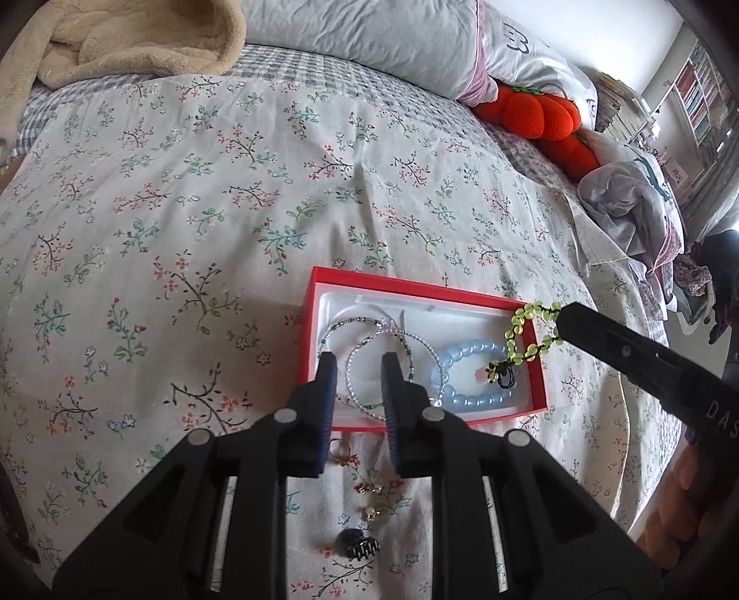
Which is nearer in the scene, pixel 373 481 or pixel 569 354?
pixel 373 481

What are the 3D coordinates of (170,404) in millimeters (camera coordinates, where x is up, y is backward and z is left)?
(-71, -141, 117)

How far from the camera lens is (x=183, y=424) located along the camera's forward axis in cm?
13.9

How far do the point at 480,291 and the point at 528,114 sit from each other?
621mm

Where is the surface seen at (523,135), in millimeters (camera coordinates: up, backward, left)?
(425, -593, -456)

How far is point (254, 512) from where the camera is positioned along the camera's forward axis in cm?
4.4

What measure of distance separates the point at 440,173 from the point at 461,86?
13.67 inches

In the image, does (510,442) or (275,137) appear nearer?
(510,442)

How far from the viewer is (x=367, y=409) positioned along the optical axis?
0.502 feet

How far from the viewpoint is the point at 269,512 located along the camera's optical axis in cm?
4.4

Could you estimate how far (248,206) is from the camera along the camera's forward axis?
0.806 ft

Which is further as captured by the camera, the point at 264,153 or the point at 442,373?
the point at 264,153

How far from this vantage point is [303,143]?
30.5cm

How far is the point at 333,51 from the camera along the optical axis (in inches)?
17.63

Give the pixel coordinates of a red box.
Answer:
(314, 305)

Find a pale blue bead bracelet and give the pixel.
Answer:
(465, 351)

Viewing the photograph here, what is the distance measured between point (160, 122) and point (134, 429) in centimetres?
35.4

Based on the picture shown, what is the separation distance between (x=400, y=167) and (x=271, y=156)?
0.17 meters

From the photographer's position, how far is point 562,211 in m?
0.45
